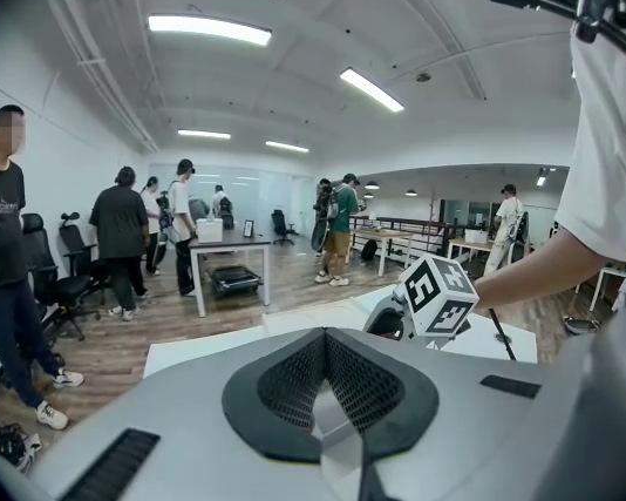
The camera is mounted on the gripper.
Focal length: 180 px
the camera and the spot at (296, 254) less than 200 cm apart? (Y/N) N
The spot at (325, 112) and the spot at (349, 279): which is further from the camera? Farther: the spot at (325, 112)
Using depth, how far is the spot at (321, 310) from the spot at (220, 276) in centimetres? Straight line: 232 cm.
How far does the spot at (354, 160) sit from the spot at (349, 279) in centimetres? Looks like 362 cm.
